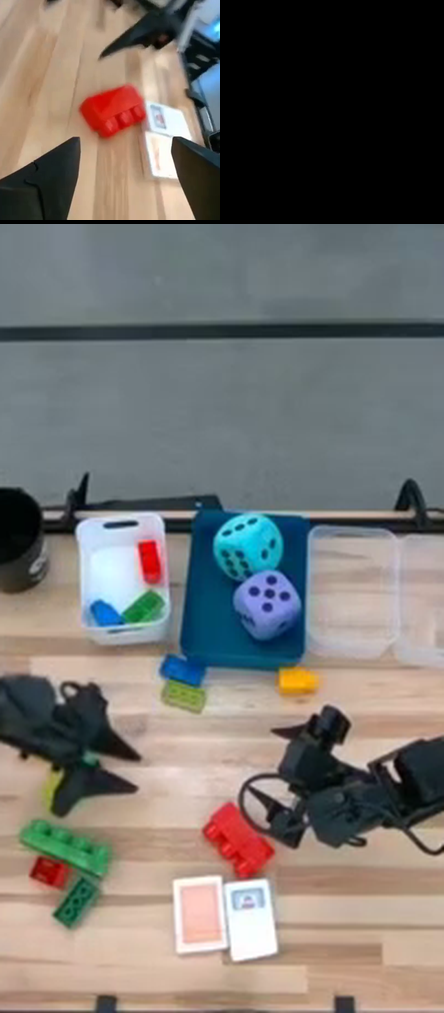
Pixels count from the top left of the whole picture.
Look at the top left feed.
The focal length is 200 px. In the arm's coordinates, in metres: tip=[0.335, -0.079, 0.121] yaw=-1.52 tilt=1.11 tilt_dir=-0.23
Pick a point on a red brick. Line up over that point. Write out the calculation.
Red brick: pixel (113, 110)
Where the gripper would land: (56, 203)
Gap right in the image ~ 0.047 m
Gap up in the image ~ 0.116 m
Image right, in the arm's axes = (cos(yaw), sin(yaw)) = (cos(-1.52), sin(-1.52)) = (0.051, -0.999)
Image up, in the arm's axes = (-sin(yaw), cos(yaw)) = (0.999, 0.051)
Move = gap right * image right + gap up * image up = 0.047 * (0.051, -0.999) + 0.116 * (0.999, 0.051) = (0.118, -0.041) m
Goal = tip + move = (0.335, -0.079) + (0.118, -0.041) = (0.453, -0.120) m
Length of the move = sqrt(0.118**2 + (-0.041)**2) = 0.125 m
Lined up before moving (within 0.02 m)? 0.125 >= 0.02, so no
